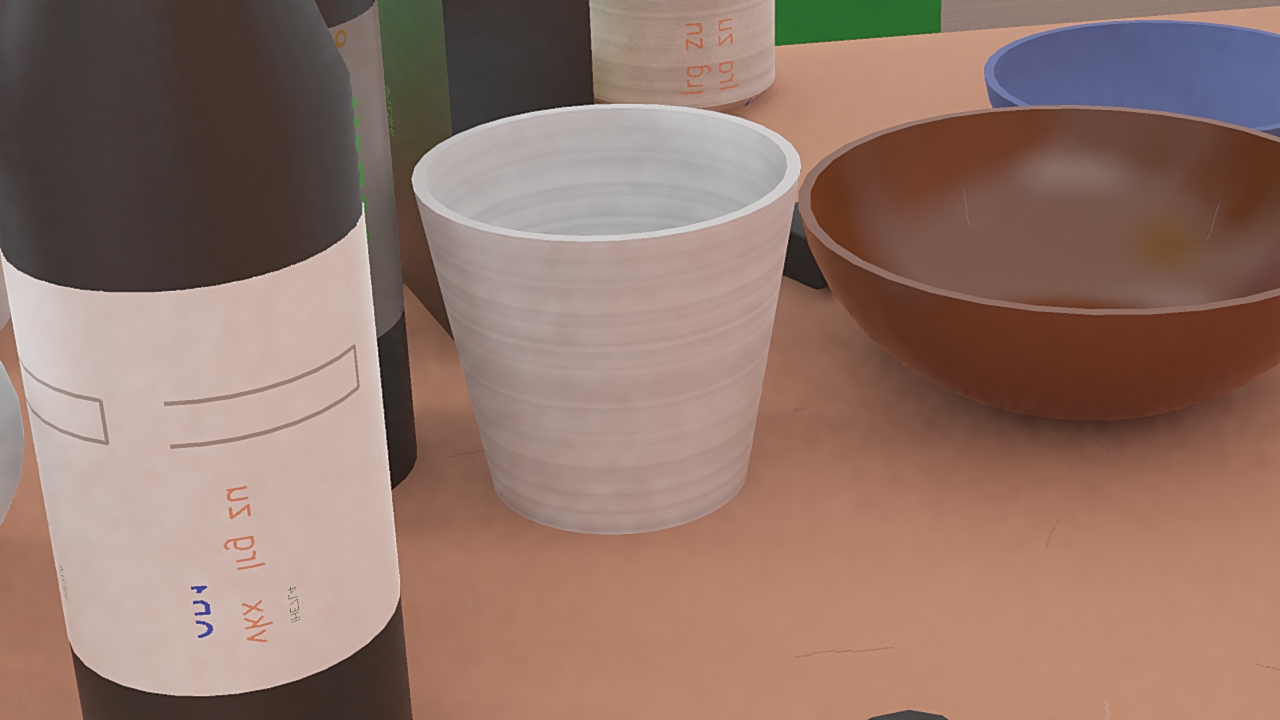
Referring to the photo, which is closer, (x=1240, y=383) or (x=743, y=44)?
(x=1240, y=383)

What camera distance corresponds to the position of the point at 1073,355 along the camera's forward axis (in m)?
0.489

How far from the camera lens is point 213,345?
0.342 m

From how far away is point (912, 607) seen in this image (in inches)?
18.13

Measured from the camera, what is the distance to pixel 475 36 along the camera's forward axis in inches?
21.36

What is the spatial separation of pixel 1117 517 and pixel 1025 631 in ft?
0.177

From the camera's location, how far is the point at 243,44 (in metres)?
0.331

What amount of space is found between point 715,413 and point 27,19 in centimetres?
19.9

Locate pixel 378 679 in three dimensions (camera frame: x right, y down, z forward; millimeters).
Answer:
(-47, 57, 387)

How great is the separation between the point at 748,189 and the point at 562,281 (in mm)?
74

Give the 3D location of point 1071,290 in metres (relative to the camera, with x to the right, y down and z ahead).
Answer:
(0.118, -0.019, 0.594)

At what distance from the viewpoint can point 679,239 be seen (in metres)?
0.451

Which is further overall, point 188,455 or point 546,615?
point 546,615

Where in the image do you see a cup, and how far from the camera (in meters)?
[612,324], 0.459 meters

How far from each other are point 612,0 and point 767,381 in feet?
0.710

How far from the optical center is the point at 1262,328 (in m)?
0.490

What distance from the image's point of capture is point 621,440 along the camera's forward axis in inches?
18.79

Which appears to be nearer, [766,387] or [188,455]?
[188,455]
